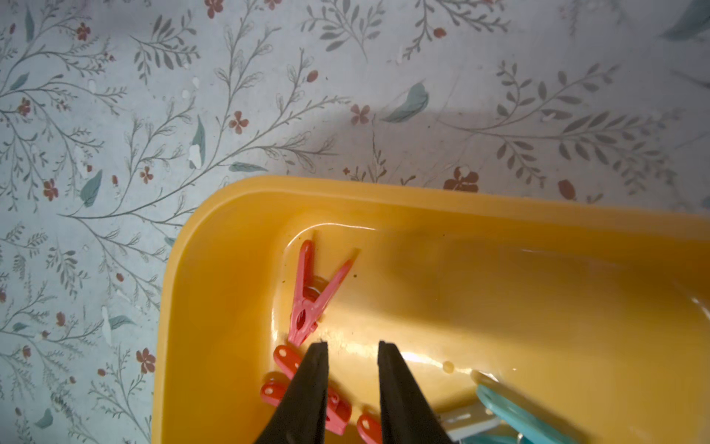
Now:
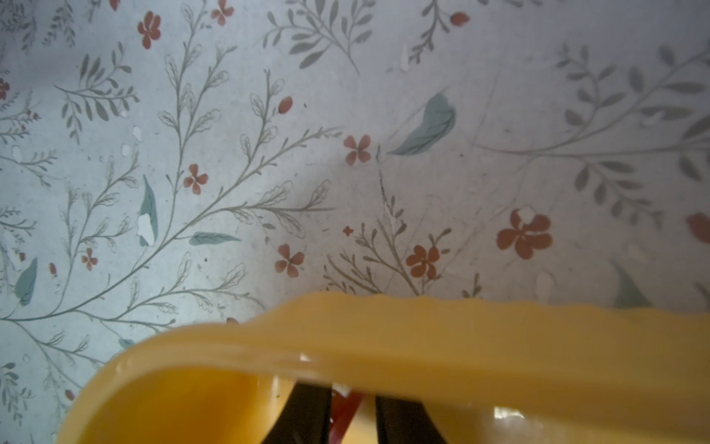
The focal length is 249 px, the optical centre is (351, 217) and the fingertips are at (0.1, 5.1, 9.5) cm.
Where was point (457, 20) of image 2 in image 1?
[438, 33]
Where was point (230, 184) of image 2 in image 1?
[264, 129]
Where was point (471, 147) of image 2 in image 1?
[435, 122]
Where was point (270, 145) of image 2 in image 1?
[298, 104]
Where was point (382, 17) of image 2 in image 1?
[388, 22]
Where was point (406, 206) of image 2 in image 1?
[388, 157]
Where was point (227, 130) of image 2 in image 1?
[267, 88]
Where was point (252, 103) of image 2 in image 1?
[288, 71]
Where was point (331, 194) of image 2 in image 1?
[338, 144]
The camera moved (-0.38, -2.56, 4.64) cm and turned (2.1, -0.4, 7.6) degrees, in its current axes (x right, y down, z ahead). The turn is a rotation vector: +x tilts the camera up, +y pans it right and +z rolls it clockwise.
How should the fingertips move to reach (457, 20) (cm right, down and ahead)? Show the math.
Match in image 1: (438, 33)
Lens distortion: small
Corrected for the turn = (438, 33) rotated by (-2.1, 0.4, -7.6) degrees = (414, 37)
Disparity in x = 414 − 457 = -43 px
Pixels from centre = 414 − 351 = 63 px
Depth = (focal length × move right − pixels from centre × move ahead) ÷ disparity = (249 × (-0.38) − 63 × 4.64) ÷ (-43) = (-94.62 − 292.32) ÷ (-43) = -386.94 ÷ (-43) = 9.0 cm
Right of the camera ≈ 3.9 cm
Down from the camera ≈ -6.7 cm
From the fingertips = (right, down, depth) − fingertips = (3.9, -6.7, 9.0) − (0.1, 5.1, 9.5) = (3.8, -11.8, -0.5) cm
If I closed now, would that point be between the fingertips? no
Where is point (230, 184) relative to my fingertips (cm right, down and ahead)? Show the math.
Match in image 1: (264, 129)
Lens distortion: small, but non-square pixels can throw off triangulation
Depth ≈ 12.3 cm
Right of the camera = (x − centre x) × depth ÷ focal length = (230 − 351) × 12.3 ÷ 249 = -6.0 cm
Down from the camera = (y − centre y) × depth ÷ focal length = (184 − 217) × 12.3 ÷ 249 = -1.6 cm
From the fingertips = (right, down, depth) − fingertips = (-6.0, -1.6, 12.3) − (0.1, 5.1, 9.5) = (-6.1, -6.7, 2.8) cm
If I closed now, would that point be between the fingertips? no
